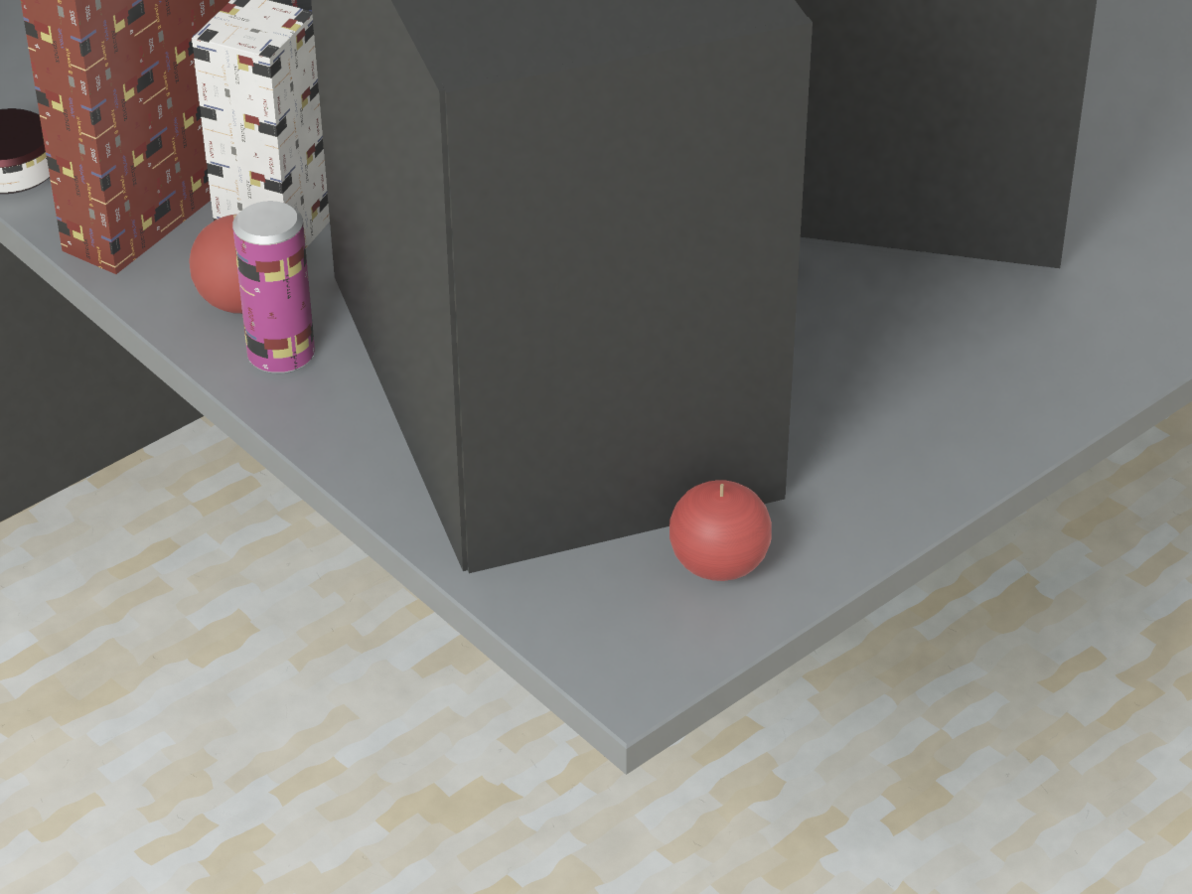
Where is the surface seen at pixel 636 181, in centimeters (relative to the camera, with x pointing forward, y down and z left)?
(179.0, -17.4, -2.6)

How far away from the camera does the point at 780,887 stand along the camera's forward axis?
2.561 m

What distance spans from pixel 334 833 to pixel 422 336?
0.831 meters

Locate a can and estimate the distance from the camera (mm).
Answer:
(274, 286), 2077 mm

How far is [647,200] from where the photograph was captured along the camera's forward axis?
180.3 cm

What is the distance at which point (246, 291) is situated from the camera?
208.9cm

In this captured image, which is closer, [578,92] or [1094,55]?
[578,92]

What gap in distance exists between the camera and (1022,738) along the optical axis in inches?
106.34

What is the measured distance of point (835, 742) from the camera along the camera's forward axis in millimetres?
2698

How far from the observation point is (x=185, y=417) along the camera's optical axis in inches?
120.19

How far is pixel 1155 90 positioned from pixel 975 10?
0.397 meters

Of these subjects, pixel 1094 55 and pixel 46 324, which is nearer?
pixel 1094 55

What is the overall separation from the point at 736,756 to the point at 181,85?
35.21 inches

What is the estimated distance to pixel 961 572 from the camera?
2.878 m

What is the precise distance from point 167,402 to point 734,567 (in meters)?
1.240

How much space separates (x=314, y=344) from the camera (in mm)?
2150

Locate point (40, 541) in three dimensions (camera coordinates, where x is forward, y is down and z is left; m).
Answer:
(2.918, 0.101, 0.593)
